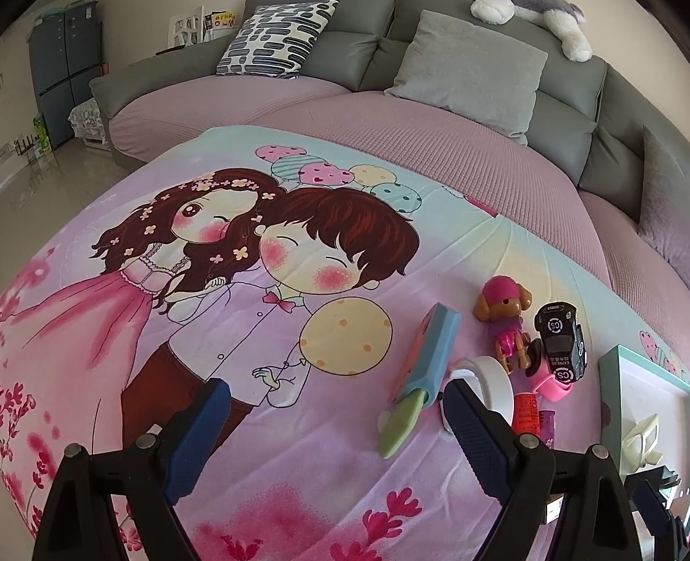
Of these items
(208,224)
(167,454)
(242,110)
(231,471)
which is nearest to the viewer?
(167,454)

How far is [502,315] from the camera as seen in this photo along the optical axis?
0.643 ft

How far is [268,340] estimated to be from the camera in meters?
0.19

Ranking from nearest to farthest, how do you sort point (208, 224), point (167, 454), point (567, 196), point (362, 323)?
point (167, 454) < point (362, 323) < point (208, 224) < point (567, 196)

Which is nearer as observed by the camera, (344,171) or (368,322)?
(368,322)

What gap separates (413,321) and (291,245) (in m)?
0.12

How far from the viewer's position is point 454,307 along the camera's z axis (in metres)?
0.22

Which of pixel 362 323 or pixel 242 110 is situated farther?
pixel 242 110

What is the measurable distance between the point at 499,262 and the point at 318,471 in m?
0.25

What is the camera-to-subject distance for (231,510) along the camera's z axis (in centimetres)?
11.1

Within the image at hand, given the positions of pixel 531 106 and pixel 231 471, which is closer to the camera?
pixel 231 471

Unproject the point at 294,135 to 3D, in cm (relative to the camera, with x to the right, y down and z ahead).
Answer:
(-7.7, -23.1, 40.9)

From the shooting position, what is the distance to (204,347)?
17.5cm

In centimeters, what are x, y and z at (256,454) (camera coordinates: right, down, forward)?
(-5.1, 9.9, 13.6)

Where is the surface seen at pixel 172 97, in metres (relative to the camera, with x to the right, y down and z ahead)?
(-0.533, -0.598, 0.653)

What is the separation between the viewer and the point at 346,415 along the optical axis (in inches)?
6.31

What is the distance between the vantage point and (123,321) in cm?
17.3

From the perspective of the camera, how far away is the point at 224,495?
0.383 feet

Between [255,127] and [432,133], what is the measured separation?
32.6 cm

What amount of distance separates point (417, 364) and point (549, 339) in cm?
10.4

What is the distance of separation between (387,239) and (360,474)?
0.19m

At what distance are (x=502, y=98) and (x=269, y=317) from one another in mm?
779

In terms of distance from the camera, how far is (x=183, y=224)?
24.4 cm
